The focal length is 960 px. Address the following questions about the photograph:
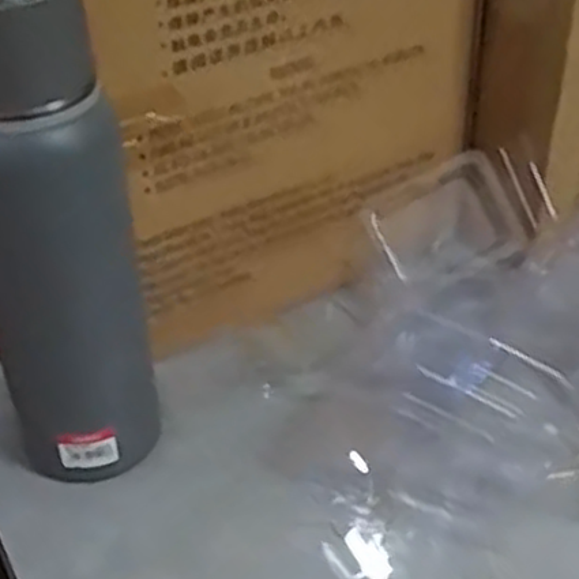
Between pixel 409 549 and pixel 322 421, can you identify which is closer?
pixel 409 549

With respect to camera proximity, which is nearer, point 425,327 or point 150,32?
point 150,32

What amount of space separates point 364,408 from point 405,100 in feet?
0.685

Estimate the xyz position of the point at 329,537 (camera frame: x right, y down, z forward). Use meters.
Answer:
(0.021, 0.133, 0.509)

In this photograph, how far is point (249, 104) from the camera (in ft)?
1.949

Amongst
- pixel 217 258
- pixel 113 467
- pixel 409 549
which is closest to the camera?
pixel 409 549

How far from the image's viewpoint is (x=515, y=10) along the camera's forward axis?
63.6 centimetres

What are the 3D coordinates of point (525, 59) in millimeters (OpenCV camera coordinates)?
(147, -143, 644)

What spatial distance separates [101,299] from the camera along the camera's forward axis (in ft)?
1.676

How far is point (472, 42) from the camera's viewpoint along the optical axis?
26.01 inches

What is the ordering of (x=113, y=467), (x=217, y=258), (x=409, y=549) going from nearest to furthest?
(x=409, y=549) → (x=113, y=467) → (x=217, y=258)

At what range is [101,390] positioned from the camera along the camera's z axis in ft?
1.775

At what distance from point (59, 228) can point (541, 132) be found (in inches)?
13.26

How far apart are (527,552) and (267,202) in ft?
0.900

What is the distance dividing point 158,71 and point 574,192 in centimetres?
30.5

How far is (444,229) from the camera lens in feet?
2.370

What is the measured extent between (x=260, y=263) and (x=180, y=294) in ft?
0.201

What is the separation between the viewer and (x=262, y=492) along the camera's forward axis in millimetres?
545

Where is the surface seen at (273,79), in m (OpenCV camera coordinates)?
(-0.011, -0.123, 0.595)

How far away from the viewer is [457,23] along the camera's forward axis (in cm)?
64.7

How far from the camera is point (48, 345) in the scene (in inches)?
20.58

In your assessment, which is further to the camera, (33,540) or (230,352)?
(230,352)

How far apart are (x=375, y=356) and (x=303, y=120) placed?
0.155 meters
